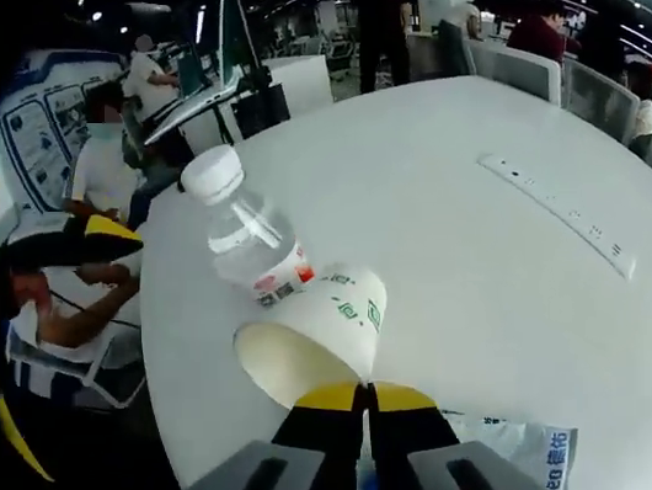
From the camera, how far is pixel (562, 197) (cm)? 28.3
From the camera, how far is pixel (166, 387) (cm)? 24.1
From the camera, how far is pixel (527, 108) (cm)? 51.6
From the camera, how far is pixel (167, 281) (cm)? 35.5
From the camera, how far is pixel (536, 126) (cm)? 44.3
From the camera, how far is pixel (529, 229) (cm)? 26.2
How far does pixel (319, 80) lie from the point of view of this shot (cm)? 195.5
